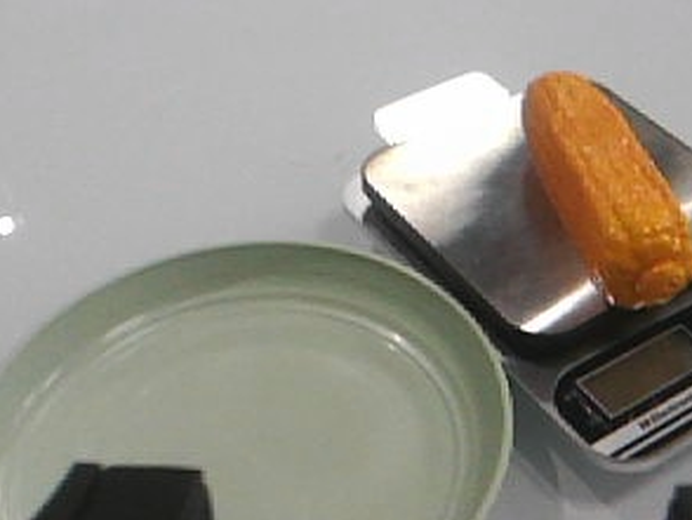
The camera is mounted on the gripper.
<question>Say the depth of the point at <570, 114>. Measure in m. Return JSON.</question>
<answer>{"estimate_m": 0.474}</answer>
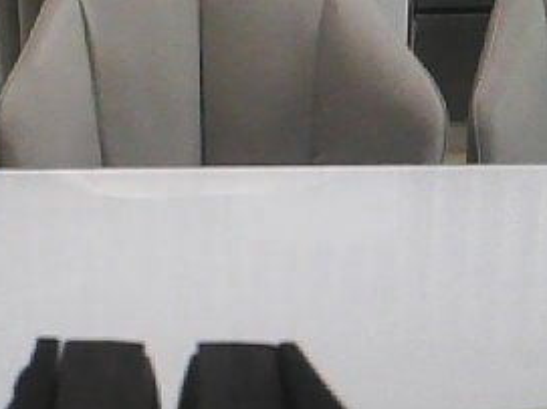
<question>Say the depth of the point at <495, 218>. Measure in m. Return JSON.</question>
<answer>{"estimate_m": 0.773}</answer>
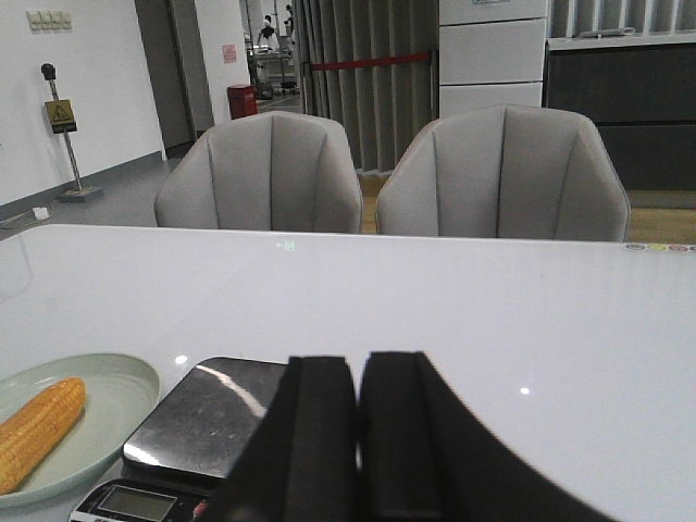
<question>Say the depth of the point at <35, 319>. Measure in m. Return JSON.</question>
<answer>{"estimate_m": 0.731}</answer>
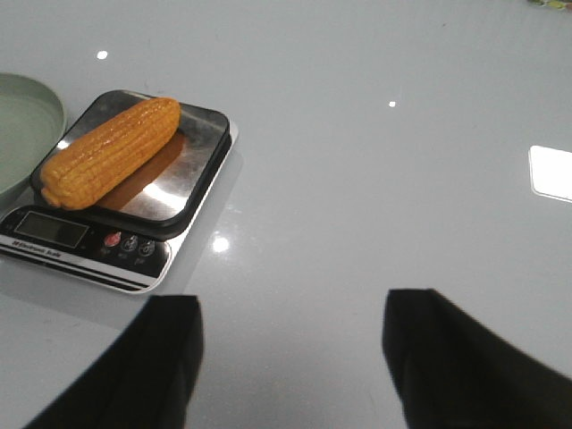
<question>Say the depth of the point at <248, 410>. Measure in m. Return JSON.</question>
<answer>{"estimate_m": 0.298}</answer>
